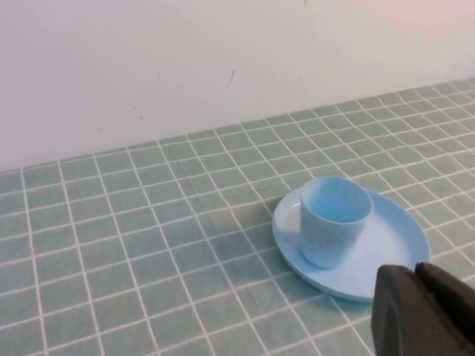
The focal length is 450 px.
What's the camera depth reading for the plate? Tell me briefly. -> Roughly 54.1 centimetres from the viewpoint.
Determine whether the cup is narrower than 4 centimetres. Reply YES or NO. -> NO.
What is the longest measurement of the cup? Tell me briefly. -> Around 9.8 centimetres long.
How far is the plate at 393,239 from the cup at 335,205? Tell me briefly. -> Roughly 9.2 centimetres.
